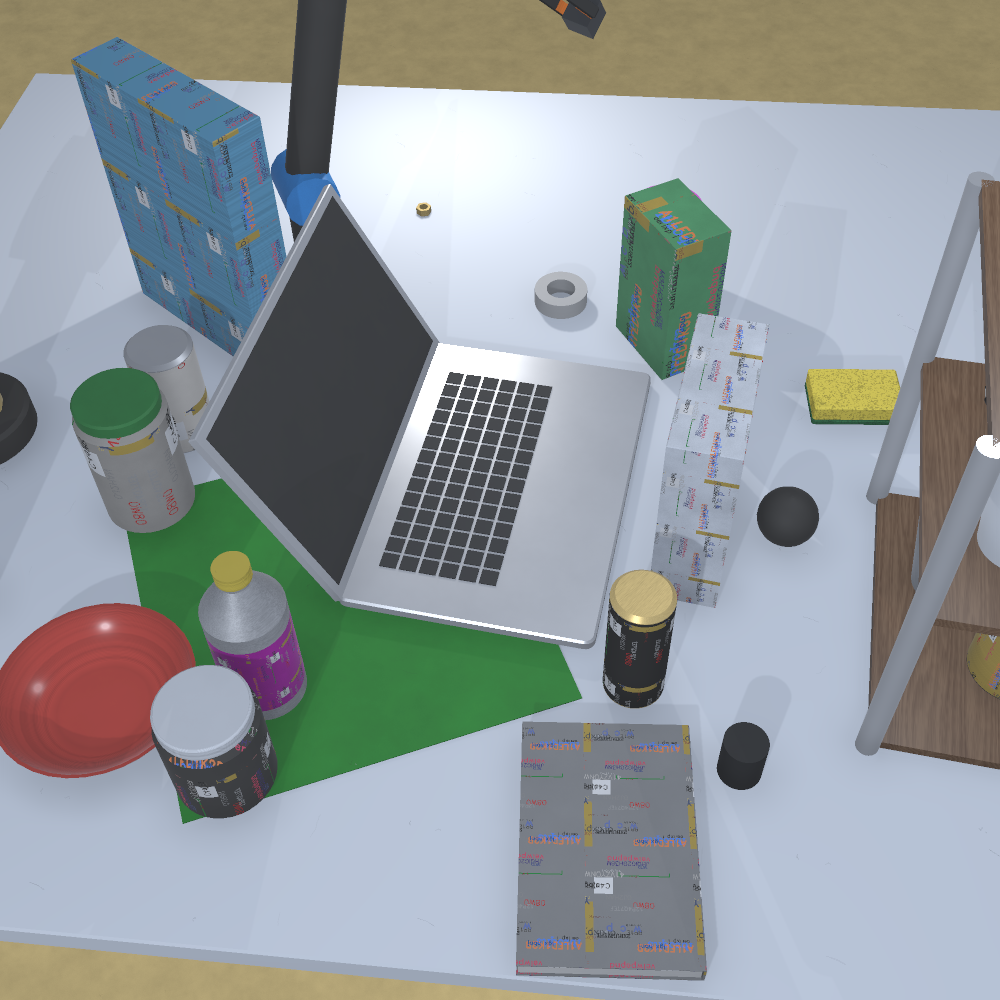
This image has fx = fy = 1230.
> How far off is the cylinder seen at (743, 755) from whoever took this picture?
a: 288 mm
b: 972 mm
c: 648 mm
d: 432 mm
b
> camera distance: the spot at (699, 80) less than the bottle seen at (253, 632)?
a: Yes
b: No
b
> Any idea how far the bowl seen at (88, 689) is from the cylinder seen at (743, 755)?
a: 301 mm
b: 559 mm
b
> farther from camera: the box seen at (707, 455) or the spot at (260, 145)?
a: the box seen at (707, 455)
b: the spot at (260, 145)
b
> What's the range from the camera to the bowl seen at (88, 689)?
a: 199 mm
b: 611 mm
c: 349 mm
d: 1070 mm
d
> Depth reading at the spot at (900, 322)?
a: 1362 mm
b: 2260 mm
a
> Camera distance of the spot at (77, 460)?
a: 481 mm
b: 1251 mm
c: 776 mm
b
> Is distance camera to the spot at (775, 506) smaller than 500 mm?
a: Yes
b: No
b
